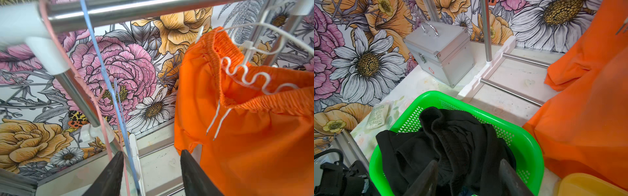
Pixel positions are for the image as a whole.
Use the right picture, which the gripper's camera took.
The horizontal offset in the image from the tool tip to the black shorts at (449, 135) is 42 mm to the left.
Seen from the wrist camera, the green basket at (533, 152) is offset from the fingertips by 128 mm to the right.
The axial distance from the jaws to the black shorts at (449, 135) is 123 mm.
